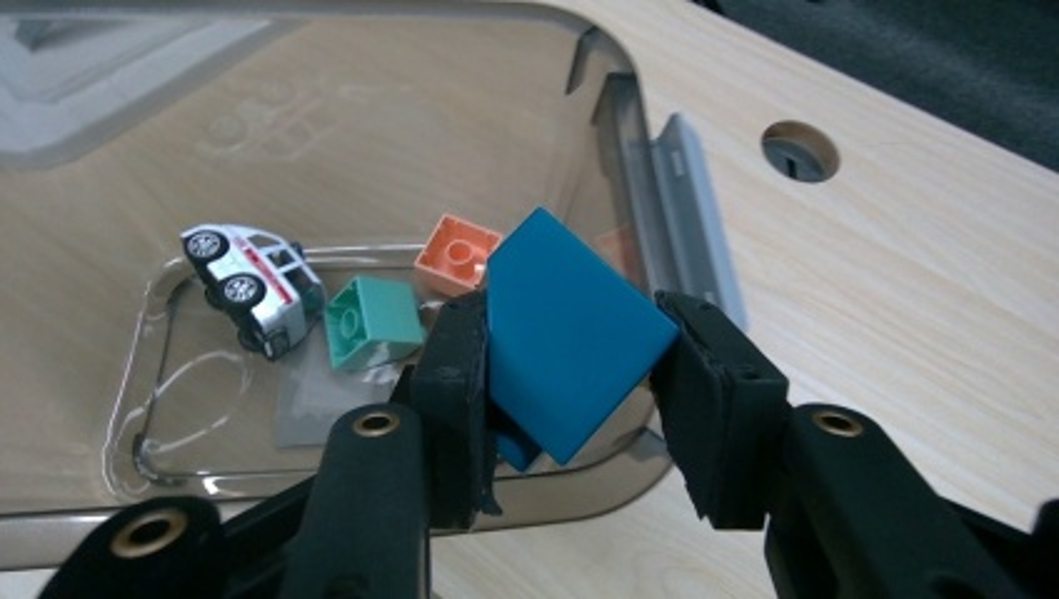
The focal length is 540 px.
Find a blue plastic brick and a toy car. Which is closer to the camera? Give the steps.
Blue plastic brick: at (583, 335), depth: about 8.9 cm
Toy car: at (263, 283), depth: about 22.3 cm
Compare the depths: 8.9 < 22.3
Closer to the camera: blue plastic brick
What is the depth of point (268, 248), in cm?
23.6
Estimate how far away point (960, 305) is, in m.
0.293
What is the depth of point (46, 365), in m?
0.249
